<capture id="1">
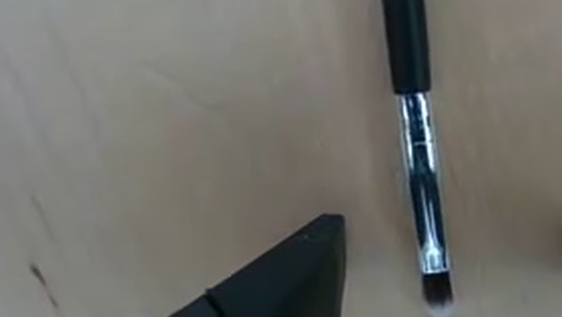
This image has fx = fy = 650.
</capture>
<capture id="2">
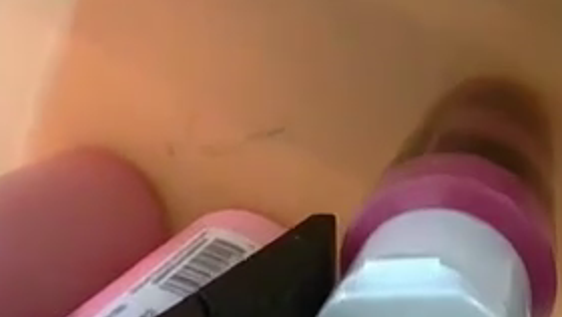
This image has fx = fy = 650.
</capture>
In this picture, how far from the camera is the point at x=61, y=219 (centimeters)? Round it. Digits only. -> 18
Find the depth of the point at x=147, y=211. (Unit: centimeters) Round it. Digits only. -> 20
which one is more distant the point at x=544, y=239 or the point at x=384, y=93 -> point at x=384, y=93
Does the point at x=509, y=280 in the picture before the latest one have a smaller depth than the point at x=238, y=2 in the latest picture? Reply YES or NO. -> YES
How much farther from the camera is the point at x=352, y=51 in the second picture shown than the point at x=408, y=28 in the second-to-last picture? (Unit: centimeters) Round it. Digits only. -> 8
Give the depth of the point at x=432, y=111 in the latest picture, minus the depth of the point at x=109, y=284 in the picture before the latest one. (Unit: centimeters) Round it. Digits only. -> 5
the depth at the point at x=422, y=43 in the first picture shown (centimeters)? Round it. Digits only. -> 9
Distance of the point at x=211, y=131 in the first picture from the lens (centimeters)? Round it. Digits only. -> 10
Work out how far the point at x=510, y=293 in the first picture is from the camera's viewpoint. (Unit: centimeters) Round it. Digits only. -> 10
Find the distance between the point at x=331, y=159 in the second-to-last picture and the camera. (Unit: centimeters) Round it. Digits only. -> 10
